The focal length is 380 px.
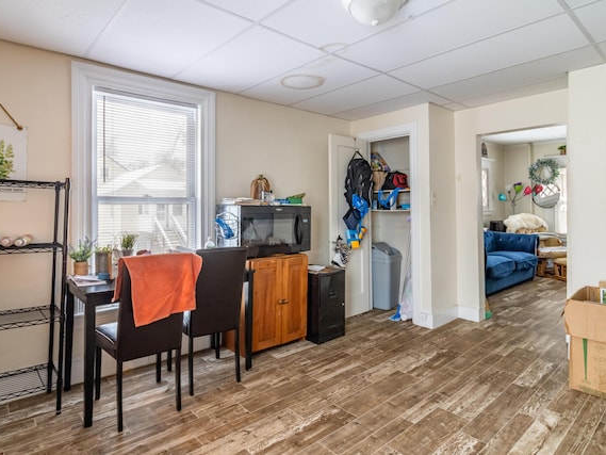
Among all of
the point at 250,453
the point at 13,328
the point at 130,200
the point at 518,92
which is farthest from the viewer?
the point at 518,92

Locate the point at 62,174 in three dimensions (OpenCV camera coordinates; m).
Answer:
(-1.67, -0.37, 2.64)

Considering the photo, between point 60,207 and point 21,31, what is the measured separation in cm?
109

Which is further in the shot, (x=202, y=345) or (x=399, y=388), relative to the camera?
(x=202, y=345)

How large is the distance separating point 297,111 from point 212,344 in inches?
97.7

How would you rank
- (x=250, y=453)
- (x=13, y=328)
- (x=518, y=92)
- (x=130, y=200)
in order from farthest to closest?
(x=518, y=92)
(x=130, y=200)
(x=13, y=328)
(x=250, y=453)

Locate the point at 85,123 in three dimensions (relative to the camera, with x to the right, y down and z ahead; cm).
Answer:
(-155, -74, 272)

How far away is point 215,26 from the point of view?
2.22 meters

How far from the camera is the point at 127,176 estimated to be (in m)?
2.98

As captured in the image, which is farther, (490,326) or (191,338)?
(490,326)

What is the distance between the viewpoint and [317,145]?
4259mm

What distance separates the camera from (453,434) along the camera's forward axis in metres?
2.10

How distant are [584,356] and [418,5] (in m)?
2.46

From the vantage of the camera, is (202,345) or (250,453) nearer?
(250,453)

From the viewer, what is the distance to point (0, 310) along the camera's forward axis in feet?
7.96

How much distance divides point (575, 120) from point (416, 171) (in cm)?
137

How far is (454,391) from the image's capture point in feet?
8.49

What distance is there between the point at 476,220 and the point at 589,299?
1356 millimetres

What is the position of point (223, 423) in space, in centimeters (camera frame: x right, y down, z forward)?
(-46, 113, 221)

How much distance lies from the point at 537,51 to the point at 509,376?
2.31 metres

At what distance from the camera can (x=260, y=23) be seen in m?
2.21

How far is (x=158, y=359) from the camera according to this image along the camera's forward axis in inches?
105

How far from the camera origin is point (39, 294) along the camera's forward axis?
257cm
